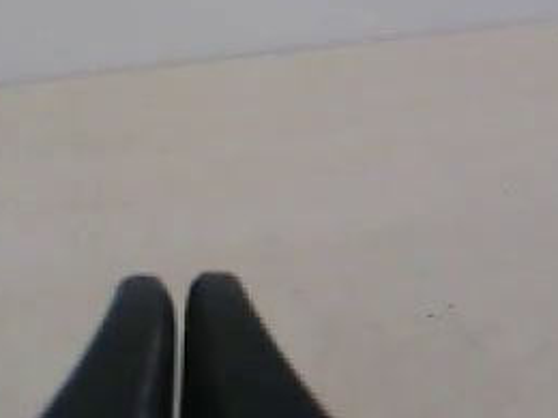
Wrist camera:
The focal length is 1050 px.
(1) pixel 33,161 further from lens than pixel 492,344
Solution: yes
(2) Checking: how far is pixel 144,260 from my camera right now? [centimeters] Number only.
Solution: 48.6
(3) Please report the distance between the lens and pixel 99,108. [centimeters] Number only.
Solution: 62.2
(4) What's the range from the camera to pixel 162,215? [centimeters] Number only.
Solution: 51.9
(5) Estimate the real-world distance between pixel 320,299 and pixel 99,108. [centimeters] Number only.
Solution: 22.6
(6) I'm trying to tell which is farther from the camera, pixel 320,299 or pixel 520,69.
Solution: pixel 520,69
